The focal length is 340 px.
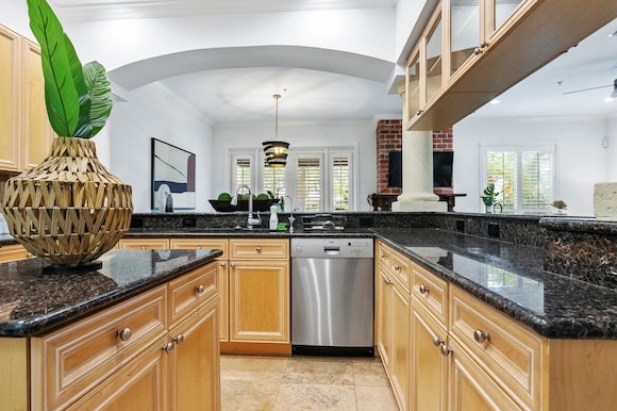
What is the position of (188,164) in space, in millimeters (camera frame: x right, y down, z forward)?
(-1885, -643, 5276)

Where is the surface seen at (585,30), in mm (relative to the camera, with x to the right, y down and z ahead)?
(979, -618, 1205)

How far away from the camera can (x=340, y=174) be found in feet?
21.4

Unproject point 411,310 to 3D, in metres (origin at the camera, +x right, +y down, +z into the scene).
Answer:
(0.44, 0.45, 1.44)

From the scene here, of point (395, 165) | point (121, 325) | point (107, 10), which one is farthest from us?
point (395, 165)

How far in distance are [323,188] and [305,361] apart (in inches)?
176

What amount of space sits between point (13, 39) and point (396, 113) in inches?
200

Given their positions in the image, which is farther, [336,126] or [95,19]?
[336,126]

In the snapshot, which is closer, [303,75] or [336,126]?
[303,75]

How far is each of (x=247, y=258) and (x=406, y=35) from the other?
191 cm

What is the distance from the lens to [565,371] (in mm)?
552

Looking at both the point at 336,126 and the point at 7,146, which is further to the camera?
the point at 336,126

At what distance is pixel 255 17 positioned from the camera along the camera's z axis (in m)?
2.77

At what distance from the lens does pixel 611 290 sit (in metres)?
0.73

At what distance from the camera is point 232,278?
2.41 meters

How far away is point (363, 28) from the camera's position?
2.71 m

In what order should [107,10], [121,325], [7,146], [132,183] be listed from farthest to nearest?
[132,183]
[107,10]
[7,146]
[121,325]

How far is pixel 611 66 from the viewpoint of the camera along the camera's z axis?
3.94 m

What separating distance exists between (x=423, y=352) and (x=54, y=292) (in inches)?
46.1

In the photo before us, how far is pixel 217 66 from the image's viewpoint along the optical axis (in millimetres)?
3175

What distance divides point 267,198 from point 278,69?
1663 mm

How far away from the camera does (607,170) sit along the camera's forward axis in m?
6.10

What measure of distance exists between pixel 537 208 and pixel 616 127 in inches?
72.9
